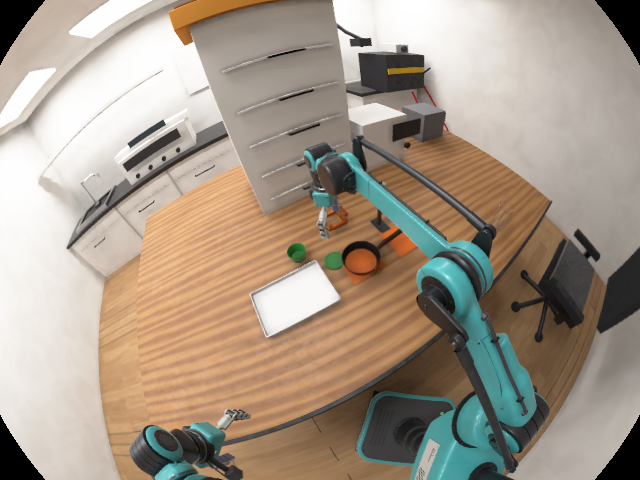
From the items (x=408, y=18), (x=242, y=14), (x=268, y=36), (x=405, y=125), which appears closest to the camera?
(x=242, y=14)

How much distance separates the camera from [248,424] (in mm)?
525

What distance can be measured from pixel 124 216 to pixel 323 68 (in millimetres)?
2916

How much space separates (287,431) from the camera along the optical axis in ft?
3.655

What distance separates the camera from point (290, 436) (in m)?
1.088

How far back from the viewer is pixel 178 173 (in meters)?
2.172

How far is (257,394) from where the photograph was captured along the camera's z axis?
0.594 metres

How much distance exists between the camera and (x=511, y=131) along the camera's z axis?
1784mm

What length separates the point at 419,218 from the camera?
353 millimetres

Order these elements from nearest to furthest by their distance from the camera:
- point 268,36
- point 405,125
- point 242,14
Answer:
point 242,14 < point 268,36 < point 405,125

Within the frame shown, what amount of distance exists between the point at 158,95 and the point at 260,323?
131.14 inches

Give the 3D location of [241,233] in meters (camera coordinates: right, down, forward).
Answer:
(-0.399, -0.033, 1.069)

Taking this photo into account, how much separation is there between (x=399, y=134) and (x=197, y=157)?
220.7cm

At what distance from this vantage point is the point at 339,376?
607mm

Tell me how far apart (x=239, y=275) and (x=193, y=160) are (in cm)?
202.0

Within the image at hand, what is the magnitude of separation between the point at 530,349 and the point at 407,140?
200.8cm

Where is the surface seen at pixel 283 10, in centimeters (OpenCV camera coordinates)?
(-13.2, -83.0, 47.4)

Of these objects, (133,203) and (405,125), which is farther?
(133,203)

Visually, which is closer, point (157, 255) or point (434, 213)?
point (434, 213)

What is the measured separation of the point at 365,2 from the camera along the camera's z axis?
6.899 ft

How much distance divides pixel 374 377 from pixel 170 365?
0.815 metres

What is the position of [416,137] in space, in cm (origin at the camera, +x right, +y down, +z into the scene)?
(70.9, -75.3, 138.7)

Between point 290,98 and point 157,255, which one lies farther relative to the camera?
point 157,255
